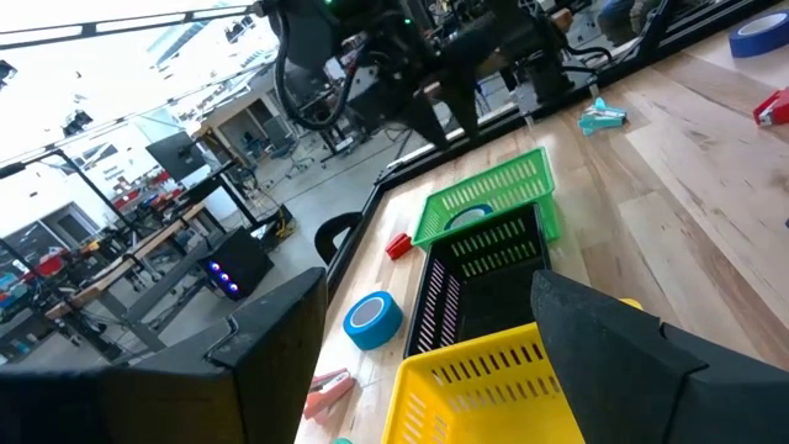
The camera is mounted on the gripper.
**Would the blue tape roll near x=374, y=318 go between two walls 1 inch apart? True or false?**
false

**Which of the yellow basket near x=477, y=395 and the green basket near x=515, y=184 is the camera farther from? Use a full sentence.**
Seen from the camera, of the yellow basket near x=477, y=395 and the green basket near x=515, y=184 the further one is the green basket.

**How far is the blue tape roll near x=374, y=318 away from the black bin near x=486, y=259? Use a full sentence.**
The vector from the blue tape roll near x=374, y=318 to the black bin near x=486, y=259 has a length of 5.0 inches.

